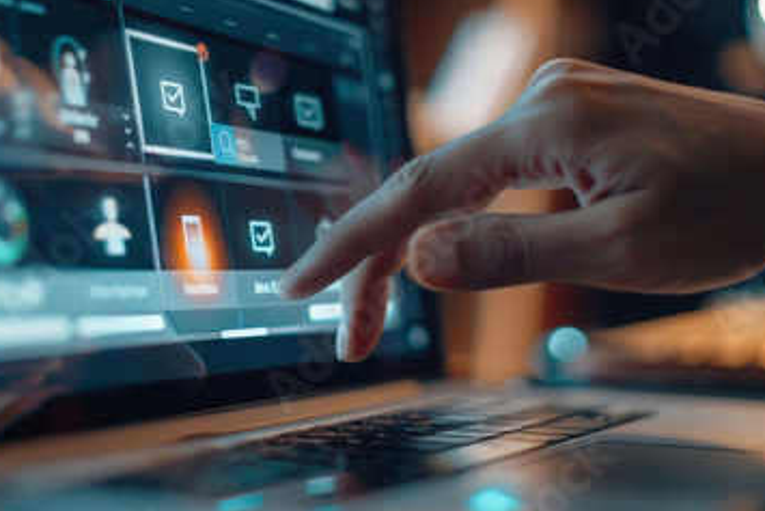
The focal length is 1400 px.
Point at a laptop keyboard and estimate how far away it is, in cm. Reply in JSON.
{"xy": [386, 445], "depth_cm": 47.1}
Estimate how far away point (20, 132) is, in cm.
44.0
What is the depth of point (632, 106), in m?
0.44
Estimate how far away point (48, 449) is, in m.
0.45
